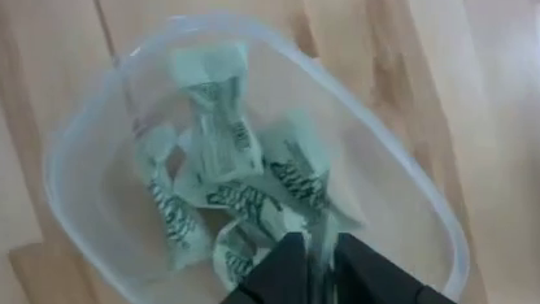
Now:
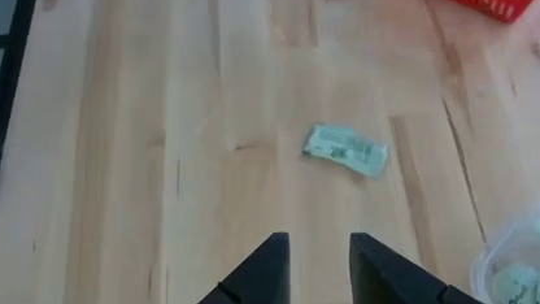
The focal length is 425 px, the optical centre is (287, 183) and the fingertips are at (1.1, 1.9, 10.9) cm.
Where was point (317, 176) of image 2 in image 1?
out of view
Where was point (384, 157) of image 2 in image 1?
out of view
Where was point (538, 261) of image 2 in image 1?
[184, 120]
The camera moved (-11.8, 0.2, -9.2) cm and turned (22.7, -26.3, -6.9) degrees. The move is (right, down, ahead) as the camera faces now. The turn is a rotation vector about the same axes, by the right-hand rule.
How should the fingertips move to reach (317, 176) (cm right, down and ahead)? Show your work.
Match in image 1: out of view, so can't triangulate
Depth ~ 31.3 cm
Right of the camera = (x - centre x) * depth / focal length = (317 - 287) * 31.3 / 425 = 2.2 cm
Down from the camera = (y - centre y) * depth / focal length = (176 - 183) * 31.3 / 425 = -0.5 cm
From the fingertips = (right, down, depth) - fingertips = (2.2, -0.5, 31.3) - (1.1, 1.9, 10.9) = (1.1, -2.4, 20.4) cm
Would closing now pinch that exact spot? no
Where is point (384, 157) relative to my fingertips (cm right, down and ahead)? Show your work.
Match in image 1: out of view, so can't triangulate
Depth ~ 30.8 cm
Right of the camera = (x - centre x) * depth / focal length = (384 - 287) * 30.8 / 425 = 7.0 cm
Down from the camera = (y - centre y) * depth / focal length = (157 - 183) * 30.8 / 425 = -1.9 cm
From the fingertips = (right, down, depth) - fingertips = (7.0, -1.9, 30.8) - (1.1, 1.9, 10.9) = (5.9, -3.8, 19.9) cm
Would closing now pinch that exact spot? no
